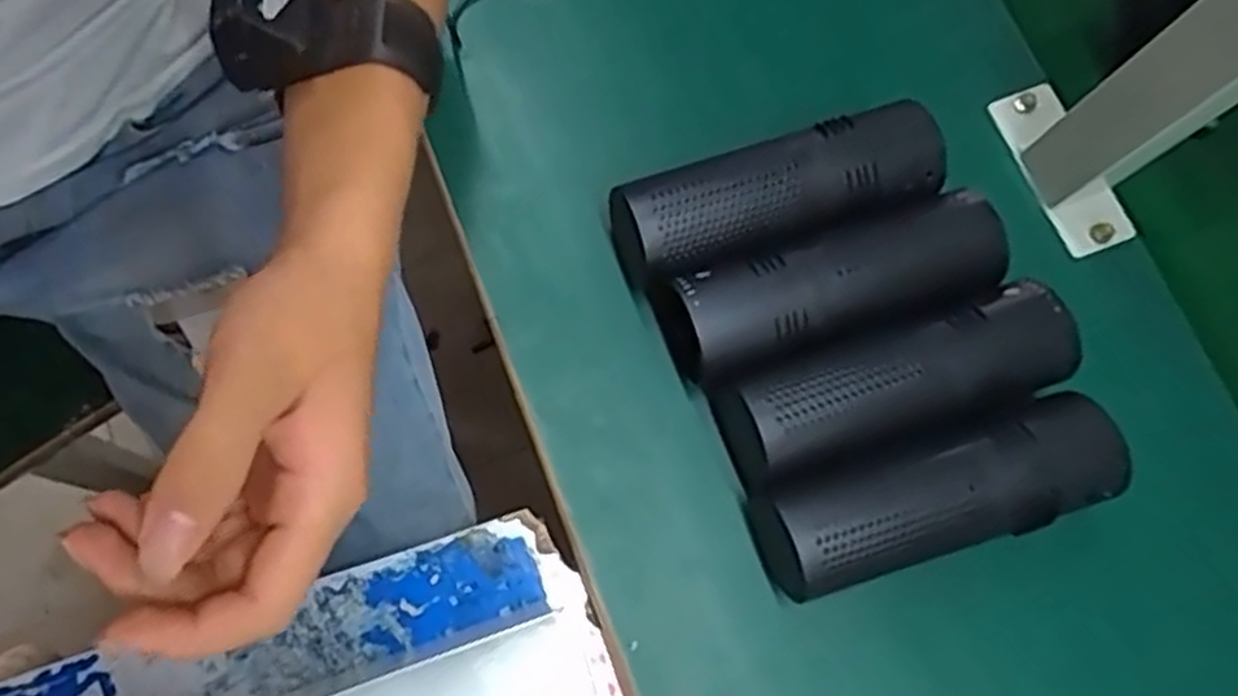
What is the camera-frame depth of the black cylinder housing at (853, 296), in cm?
45.5
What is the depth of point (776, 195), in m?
0.434
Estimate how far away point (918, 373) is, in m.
0.415
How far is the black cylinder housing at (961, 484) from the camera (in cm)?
43.6
